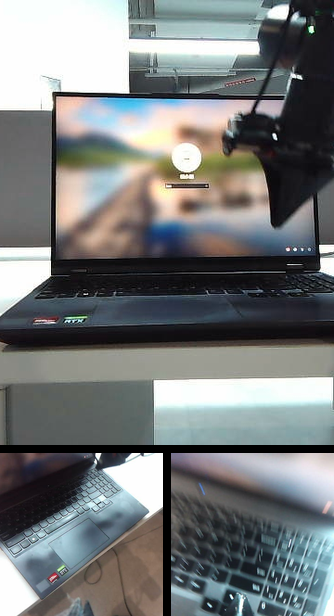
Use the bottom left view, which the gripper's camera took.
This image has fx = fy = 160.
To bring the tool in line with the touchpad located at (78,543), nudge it left.
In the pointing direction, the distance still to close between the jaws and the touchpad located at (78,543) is 25.6 cm.
